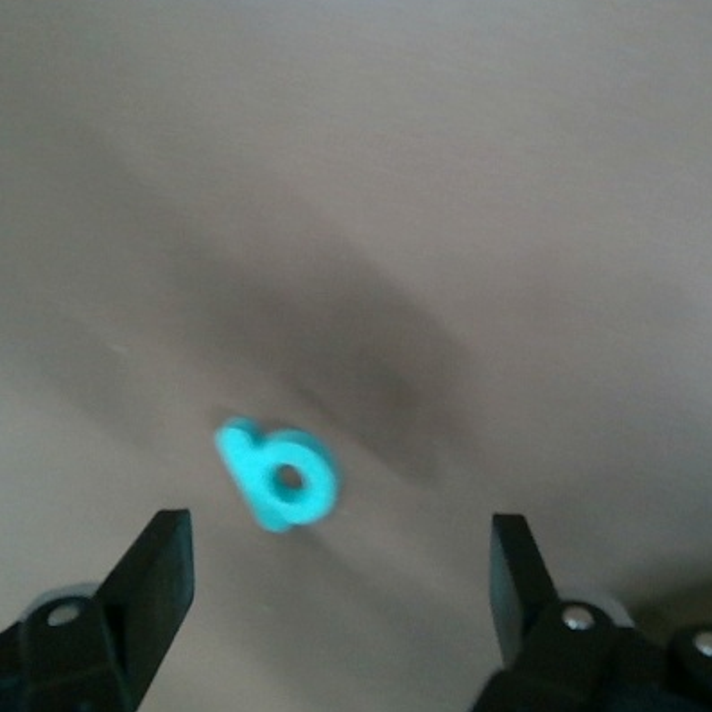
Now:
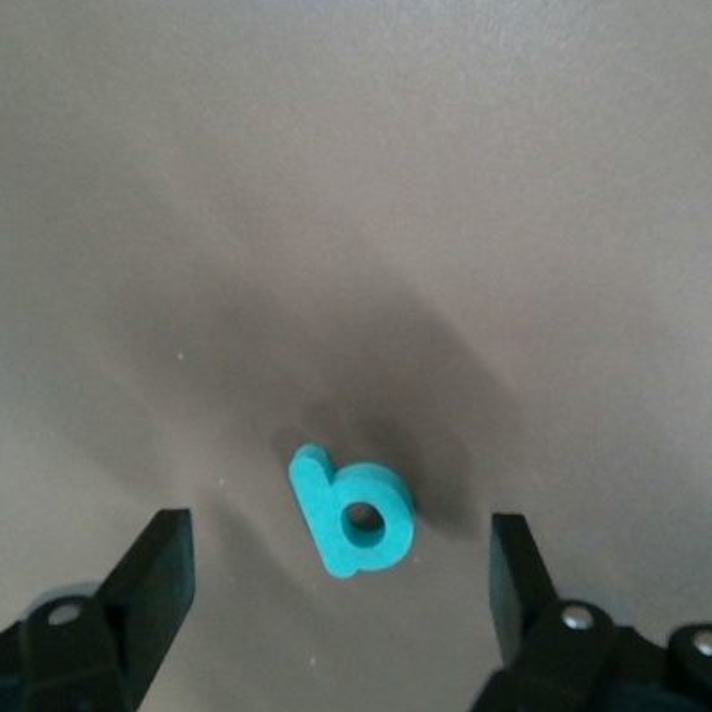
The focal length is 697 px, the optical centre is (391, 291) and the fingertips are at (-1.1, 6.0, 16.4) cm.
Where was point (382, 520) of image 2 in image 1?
[308, 479]
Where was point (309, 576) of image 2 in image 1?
[241, 530]
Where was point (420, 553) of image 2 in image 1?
[349, 506]
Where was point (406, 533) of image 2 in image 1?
[331, 490]
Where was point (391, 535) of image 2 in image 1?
[318, 492]
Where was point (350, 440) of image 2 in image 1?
[282, 408]
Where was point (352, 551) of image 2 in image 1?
[280, 507]
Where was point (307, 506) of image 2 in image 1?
[235, 470]
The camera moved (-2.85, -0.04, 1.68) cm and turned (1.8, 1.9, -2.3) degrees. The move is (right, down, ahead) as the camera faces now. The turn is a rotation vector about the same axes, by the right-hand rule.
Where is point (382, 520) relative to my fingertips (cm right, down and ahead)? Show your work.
Match in image 1: (308, 479)
Lens distortion: small
Corrected for the turn = (308, 479) rotated by (-1.8, -1.9, 2.3) degrees = (276, 500)
Disparity in x = 276 - 382 = -106 px
Pixels from centre = 276 - 391 = -115 px
Depth = (focal length * move right - pixels from centre * move ahead) / disparity = (697 * (-2.85) - (-115) * 1.68) / (-106) = (-1986.45 - (-193.2)) / (-106) = -1793.25 / (-106) = 16.9 cm
Right of the camera = (x - centre x) * depth / focal length = (382 - 391) * 16.9 / 697 = -0.2 cm
Down from the camera = (y - centre y) * depth / focal length = (520 - 291) * 16.9 / 697 = 5.6 cm
From the fingertips = (right, down, depth) - fingertips = (-0.2, 5.6, 16.9) - (-1.1, 6.0, 16.4) = (0.9, -0.4, 0.5) cm
Would closing now pinch that exact spot? maybe
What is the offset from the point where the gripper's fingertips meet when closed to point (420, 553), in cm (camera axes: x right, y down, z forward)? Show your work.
Match in image 1: (349, 506)
Lens distortion: small
Corrected for the turn = (349, 506) rotated by (-1.8, -1.9, 2.3) degrees = (316, 528)
Disparity in x = 316 - 420 = -104 px
Pixels from centre = 316 - 391 = -75 px
Depth = (focal length * move right - pixels from centre * move ahead) / disparity = (697 * (-2.85) - (-75) * 1.68) / (-104) = (-1986.45 - (-126)) / (-104) = -1860.45 / (-104) = 17.9 cm
Right of the camera = (x - centre x) * depth / focal length = (420 - 391) * 17.9 / 697 = 0.7 cm
Down from the camera = (y - centre y) * depth / focal length = (553 - 291) * 17.9 / 697 = 6.7 cm
From the fingertips = (right, down, depth) - fingertips = (0.7, 6.7, 17.9) - (-1.1, 6.0, 16.4) = (1.8, 0.7, 1.5) cm
Would closing now pinch that exact spot? maybe
